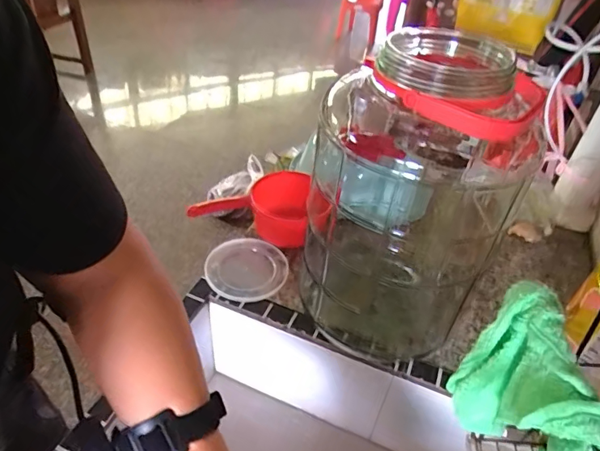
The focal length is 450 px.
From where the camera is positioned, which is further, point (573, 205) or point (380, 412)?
point (573, 205)

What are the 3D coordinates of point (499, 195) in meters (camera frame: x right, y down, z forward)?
(0.241, -0.036, 0.536)

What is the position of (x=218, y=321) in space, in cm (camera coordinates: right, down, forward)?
(-13.2, 15.4, 71.6)

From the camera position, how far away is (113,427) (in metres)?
0.350

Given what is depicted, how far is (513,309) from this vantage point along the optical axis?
0.383 m

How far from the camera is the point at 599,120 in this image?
0.830m

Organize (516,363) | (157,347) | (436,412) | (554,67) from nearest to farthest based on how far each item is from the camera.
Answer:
(157,347) < (516,363) < (436,412) < (554,67)

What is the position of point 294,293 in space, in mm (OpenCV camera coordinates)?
(-9, 107, 701)

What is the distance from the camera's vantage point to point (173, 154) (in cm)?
240.4

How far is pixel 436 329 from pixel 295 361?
0.223m

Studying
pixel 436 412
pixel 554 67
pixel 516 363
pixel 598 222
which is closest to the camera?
pixel 516 363

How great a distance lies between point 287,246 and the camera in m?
0.774

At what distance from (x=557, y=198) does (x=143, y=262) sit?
867 mm

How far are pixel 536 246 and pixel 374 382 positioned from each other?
449 mm

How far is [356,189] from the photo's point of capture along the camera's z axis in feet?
2.588

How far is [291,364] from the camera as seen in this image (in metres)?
0.708

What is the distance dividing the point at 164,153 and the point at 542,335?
2281 millimetres

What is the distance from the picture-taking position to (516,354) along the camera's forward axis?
0.384 metres

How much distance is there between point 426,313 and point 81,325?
1.670 feet

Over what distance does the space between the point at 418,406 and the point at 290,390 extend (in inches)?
8.55

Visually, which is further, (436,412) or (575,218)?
(575,218)

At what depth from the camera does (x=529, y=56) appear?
105.9 cm

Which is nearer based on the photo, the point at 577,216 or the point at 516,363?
the point at 516,363
